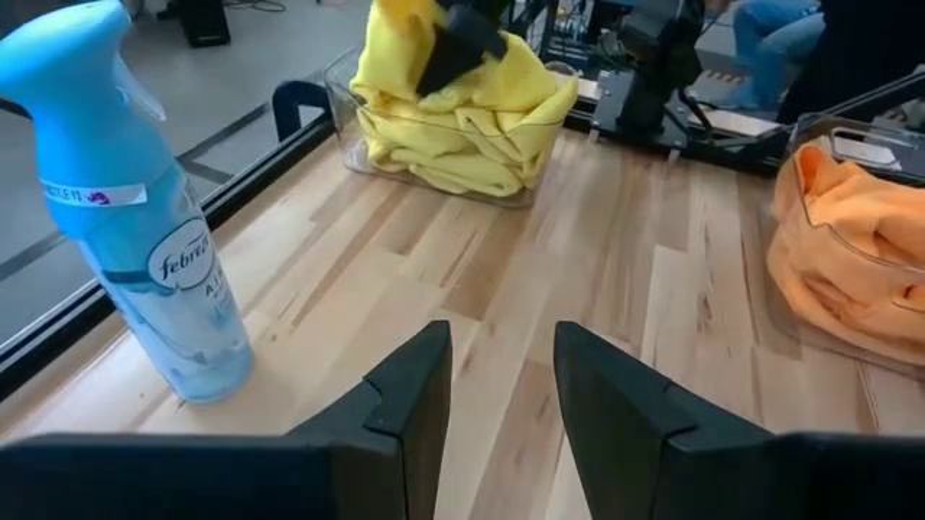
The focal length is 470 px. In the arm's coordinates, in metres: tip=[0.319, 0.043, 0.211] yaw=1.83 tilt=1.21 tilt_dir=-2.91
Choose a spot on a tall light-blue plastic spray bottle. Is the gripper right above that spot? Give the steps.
Tall light-blue plastic spray bottle: at (120, 200)
Spot straight below the gripper: below the image
Offset right in the image ≈ -0.164 m
Offset up in the image ≈ 0.107 m
Image right, in the arm's axes = (cos(yaw), sin(yaw)) = (cos(1.83), sin(1.83)) = (-0.256, 0.967)
Image up, in the arm's axes = (-sin(yaw), cos(yaw)) = (-0.967, -0.256)
Move = offset right · image right + offset up · image up = -0.164 · (-0.256, 0.967) + 0.107 · (-0.967, -0.256) = (-0.061, -0.186) m
Target = tip + move = (0.319, 0.043) + (-0.061, -0.186) = (0.258, -0.143) m
Length of the move = √((-0.061)² + (-0.186)²) = 0.196 m
Lined up (within 0.02 m)? 0.196 ≥ 0.02, so no
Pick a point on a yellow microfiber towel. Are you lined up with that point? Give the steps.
Yellow microfiber towel: at (467, 136)
Spot straight below the gripper: below the image
Offset right in the image ≈ -0.001 m
Offset up in the image ≈ 0.371 m
Image right, in the arm's axes = (cos(yaw), sin(yaw)) = (cos(1.83), sin(1.83)) = (-0.256, 0.967)
Image up, in the arm's axes = (-sin(yaw), cos(yaw)) = (-0.967, -0.256)
Move = offset right · image right + offset up · image up = -0.001 · (-0.256, 0.967) + 0.371 · (-0.967, -0.256) = (-0.359, -0.096) m
Target = tip + move = (0.319, 0.043) + (-0.359, -0.096) = (-0.040, -0.053) m
Length of the move = √((-0.359)² + (-0.096)²) = 0.372 m
Lined up (within 0.02 m)? 0.372 ≥ 0.02, so no
